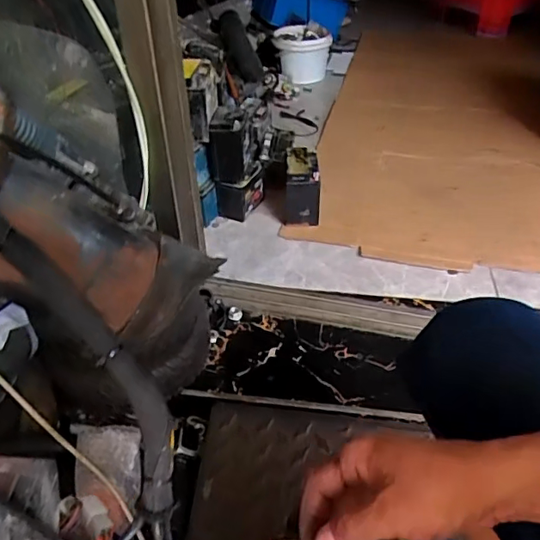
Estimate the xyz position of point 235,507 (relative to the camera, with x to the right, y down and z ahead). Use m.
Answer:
(-0.049, 0.335, 0.741)

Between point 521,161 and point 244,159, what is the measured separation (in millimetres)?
755

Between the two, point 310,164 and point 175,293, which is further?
point 310,164

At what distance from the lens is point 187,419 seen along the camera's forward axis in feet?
2.86

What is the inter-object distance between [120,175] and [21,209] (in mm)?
785

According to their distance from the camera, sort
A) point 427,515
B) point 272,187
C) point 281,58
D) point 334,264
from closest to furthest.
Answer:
1. point 427,515
2. point 334,264
3. point 272,187
4. point 281,58

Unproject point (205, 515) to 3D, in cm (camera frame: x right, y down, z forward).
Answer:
(-9.0, 34.0, 73.0)

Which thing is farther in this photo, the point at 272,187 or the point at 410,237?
the point at 272,187

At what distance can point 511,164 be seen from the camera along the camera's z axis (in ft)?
4.56

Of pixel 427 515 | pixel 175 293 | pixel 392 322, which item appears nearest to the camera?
pixel 427 515

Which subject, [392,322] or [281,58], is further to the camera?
[281,58]

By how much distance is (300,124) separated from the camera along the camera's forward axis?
5.294 ft

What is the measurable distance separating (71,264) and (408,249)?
873mm

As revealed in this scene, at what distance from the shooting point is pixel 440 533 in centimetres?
32.4

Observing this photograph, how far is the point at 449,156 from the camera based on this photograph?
1.43 metres

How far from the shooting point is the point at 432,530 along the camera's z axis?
324 mm

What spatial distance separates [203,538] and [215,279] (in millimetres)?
477

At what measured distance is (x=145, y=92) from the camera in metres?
0.78

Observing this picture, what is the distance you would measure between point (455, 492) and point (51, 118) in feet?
2.93

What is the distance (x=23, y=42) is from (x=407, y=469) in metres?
0.77

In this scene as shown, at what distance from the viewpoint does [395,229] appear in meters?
1.15

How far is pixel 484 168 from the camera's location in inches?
54.53

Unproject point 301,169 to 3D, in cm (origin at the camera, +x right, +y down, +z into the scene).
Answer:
(6.7, -21.4, 112.2)
